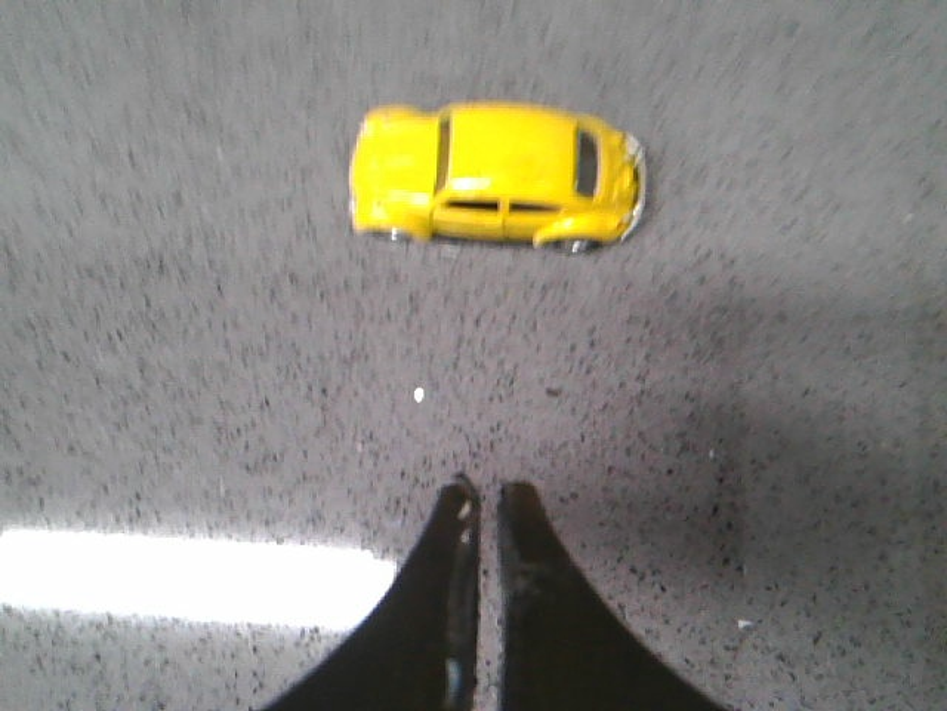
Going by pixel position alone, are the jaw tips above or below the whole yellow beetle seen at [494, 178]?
The jaw tips appear below the whole yellow beetle seen at [494, 178] in the picture.

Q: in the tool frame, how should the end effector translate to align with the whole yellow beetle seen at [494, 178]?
Go 0.7 centimeters to the right and 3.6 centimeters up.

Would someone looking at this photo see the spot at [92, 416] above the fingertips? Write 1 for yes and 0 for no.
1.

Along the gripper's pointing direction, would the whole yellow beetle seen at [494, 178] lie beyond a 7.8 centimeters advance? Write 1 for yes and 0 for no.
1

